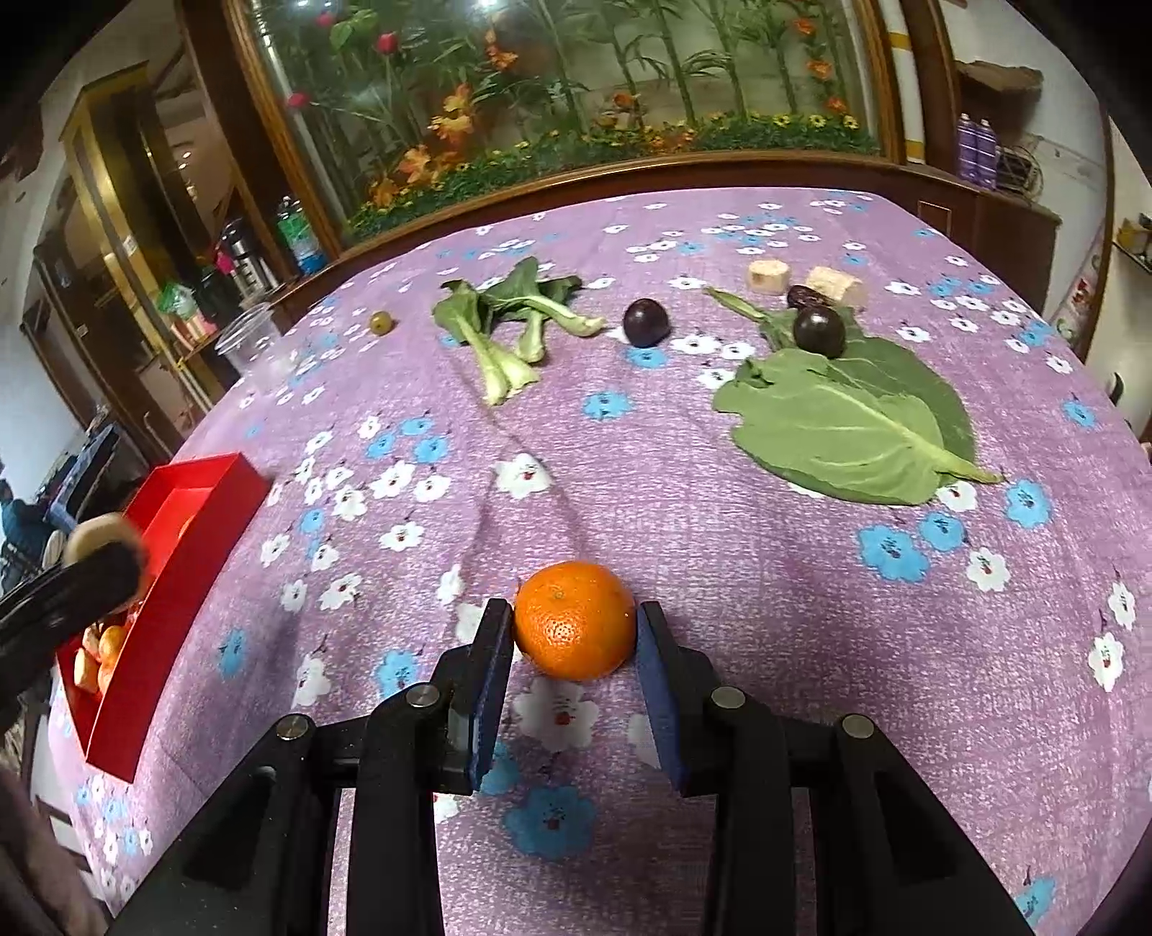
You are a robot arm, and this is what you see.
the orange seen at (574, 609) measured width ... 31 millimetres
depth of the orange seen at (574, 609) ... 107 millimetres
